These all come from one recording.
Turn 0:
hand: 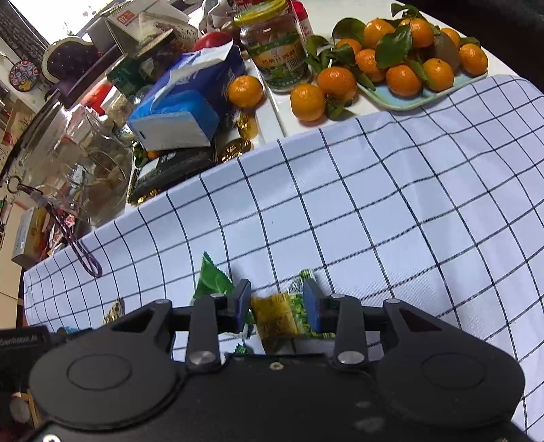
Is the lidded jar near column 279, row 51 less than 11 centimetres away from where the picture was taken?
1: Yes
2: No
2
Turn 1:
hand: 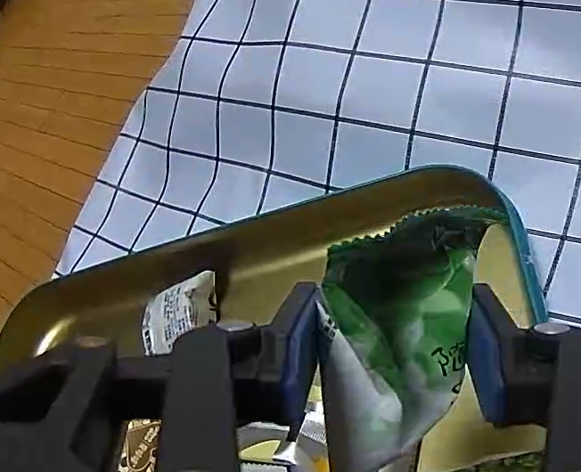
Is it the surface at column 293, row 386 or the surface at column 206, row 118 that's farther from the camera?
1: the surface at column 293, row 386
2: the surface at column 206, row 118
2
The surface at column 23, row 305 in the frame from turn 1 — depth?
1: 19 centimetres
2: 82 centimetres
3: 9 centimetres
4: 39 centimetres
4
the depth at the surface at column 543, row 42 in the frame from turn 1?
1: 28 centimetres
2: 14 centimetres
1
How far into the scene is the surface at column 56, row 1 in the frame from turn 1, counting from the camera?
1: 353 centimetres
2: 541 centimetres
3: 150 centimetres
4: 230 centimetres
3
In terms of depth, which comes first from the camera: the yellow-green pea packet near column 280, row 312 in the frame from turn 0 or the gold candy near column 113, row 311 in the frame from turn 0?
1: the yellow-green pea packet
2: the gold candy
1
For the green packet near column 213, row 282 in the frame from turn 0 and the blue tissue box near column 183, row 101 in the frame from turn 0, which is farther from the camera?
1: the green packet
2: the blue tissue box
2
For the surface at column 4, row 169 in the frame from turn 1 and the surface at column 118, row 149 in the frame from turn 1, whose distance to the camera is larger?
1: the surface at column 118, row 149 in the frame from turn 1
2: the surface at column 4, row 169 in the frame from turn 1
2
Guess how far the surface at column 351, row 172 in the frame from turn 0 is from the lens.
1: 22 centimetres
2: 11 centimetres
1
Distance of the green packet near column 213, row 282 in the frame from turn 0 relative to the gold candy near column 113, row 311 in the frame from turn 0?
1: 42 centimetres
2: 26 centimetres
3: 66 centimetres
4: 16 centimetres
4
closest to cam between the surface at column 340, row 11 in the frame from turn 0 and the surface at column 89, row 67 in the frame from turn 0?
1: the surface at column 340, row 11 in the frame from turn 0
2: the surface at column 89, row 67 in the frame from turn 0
1
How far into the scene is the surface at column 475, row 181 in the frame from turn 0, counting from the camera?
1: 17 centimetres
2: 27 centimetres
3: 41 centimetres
1
